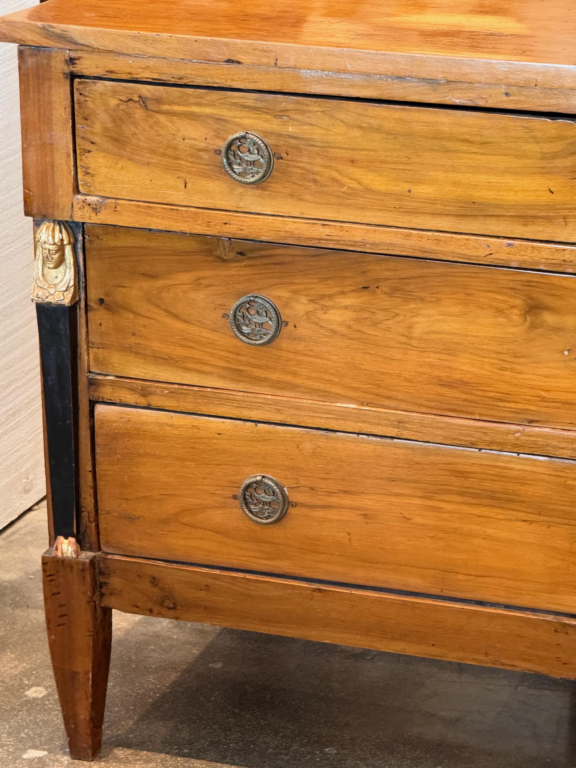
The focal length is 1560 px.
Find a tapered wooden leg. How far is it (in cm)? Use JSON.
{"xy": [77, 647], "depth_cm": 197.5}
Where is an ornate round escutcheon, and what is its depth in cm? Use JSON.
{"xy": [247, 158], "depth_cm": 175.6}
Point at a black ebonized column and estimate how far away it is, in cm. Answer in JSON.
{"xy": [59, 409], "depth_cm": 189.6}
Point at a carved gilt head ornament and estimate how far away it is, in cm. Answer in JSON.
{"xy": [54, 265], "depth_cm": 184.4}
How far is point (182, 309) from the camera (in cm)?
184.2
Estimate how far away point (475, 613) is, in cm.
186.0
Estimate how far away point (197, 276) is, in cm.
182.7
